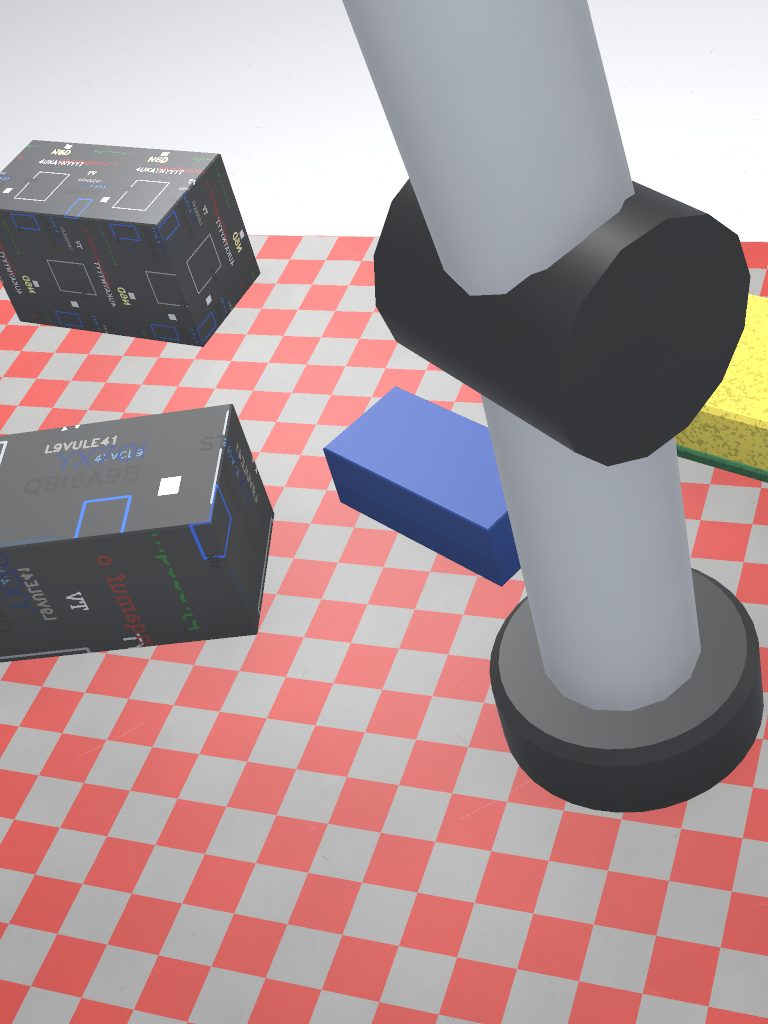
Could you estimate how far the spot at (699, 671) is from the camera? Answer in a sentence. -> Looking through the camera, the spot at (699, 671) is about 0.535 metres away.
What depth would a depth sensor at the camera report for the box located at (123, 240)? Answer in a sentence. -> Looking through the camera, the box located at (123, 240) is about 0.758 metres away.
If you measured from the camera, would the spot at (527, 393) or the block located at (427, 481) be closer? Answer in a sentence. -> From the camera's viewpoint, the closer of the spot at (527, 393) and the block located at (427, 481) is the spot at (527, 393).
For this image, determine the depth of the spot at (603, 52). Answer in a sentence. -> The camera's distance to the spot at (603, 52) comes out to 2.180 metres.
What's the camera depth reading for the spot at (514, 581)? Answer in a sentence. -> From the lens, the spot at (514, 581) is about 0.631 metres away.
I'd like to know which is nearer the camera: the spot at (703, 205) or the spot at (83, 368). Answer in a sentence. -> Out of the spot at (703, 205) and the spot at (83, 368), closest to the camera is the spot at (83, 368).
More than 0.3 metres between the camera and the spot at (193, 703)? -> Yes
